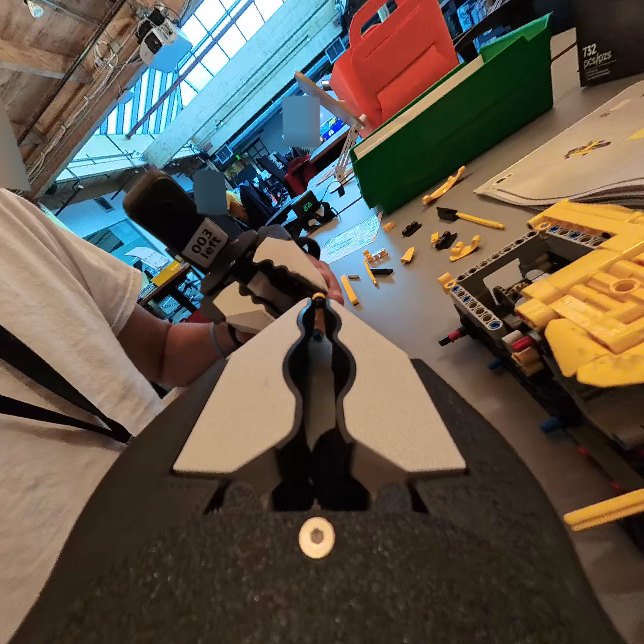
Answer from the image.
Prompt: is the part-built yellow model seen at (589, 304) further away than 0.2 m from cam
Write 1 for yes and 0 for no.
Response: 0

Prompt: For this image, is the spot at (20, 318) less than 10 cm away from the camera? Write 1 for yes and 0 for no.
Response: 0

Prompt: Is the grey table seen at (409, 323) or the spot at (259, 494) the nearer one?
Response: the spot at (259, 494)

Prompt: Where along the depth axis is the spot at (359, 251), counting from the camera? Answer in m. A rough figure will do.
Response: around 0.48 m

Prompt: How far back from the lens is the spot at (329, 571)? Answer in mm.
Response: around 44 mm

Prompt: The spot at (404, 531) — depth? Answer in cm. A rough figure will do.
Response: around 5 cm

